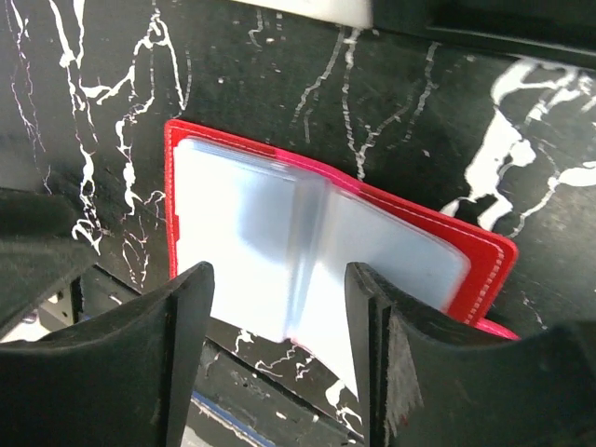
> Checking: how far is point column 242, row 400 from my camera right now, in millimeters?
about 267 mm
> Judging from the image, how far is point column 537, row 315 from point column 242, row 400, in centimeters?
about 20.6 cm
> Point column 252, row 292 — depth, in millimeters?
about 184 mm
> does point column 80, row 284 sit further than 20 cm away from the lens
yes
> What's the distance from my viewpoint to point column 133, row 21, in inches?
about 6.4 in
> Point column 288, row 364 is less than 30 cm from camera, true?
yes
